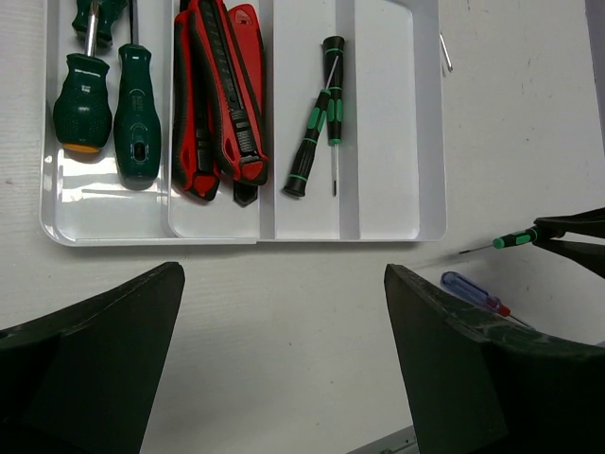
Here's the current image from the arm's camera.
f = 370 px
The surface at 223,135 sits 27.1 centimetres from the camera.
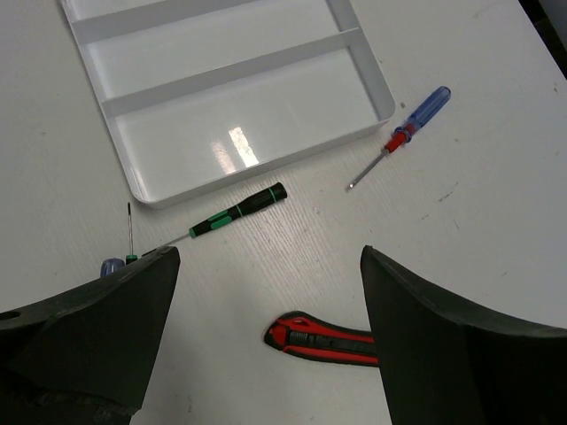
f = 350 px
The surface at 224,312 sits 32.6 centimetres from the camera.
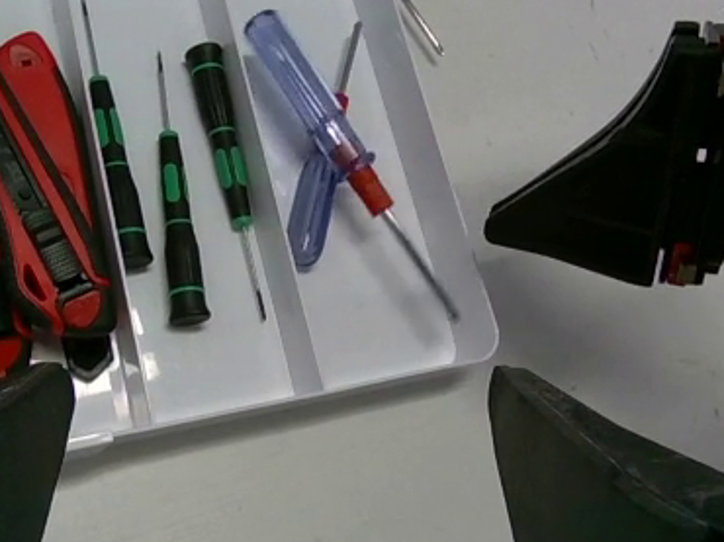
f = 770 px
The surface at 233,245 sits 38.4 centimetres from the camera.
